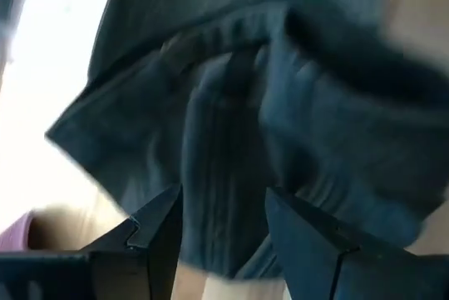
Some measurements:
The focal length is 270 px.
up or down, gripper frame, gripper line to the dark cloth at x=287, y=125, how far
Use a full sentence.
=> In the wrist camera image, the vertical offset of the dark cloth at x=287, y=125 from the gripper's pointing line is 22 mm up.
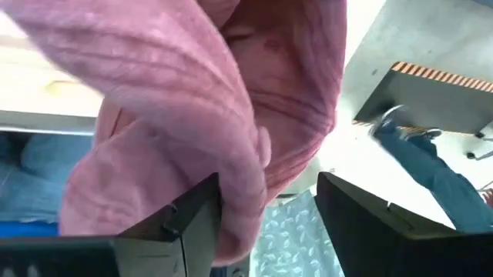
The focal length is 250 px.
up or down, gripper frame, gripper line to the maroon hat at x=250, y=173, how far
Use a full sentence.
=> In the wrist camera image, the vertical offset of the maroon hat at x=250, y=173 from the gripper's pointing line is 13 mm up.
